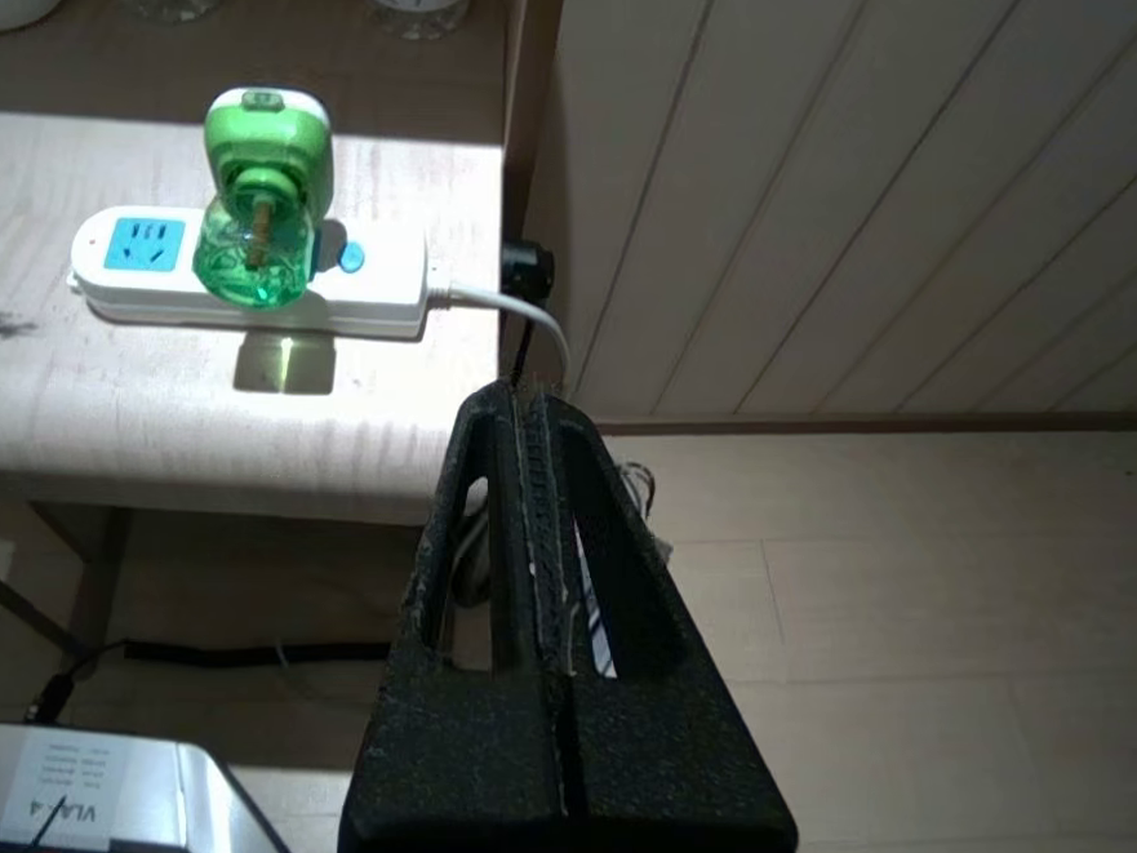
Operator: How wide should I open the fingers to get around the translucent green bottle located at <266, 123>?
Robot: 0.045 meters.
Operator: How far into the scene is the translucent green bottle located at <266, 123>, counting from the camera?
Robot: 0.321 meters.
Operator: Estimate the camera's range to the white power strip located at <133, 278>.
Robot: 0.381 meters.
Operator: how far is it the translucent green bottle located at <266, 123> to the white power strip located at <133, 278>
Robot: 0.106 meters.
